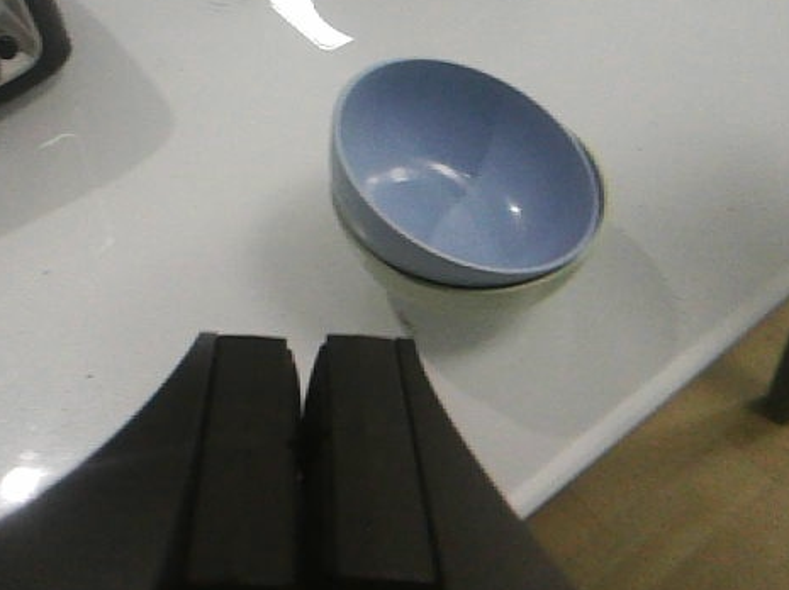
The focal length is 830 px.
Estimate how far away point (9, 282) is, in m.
0.464
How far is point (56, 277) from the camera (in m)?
0.464
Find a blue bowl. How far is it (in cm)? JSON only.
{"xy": [462, 182], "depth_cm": 45.7}
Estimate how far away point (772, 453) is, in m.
1.212
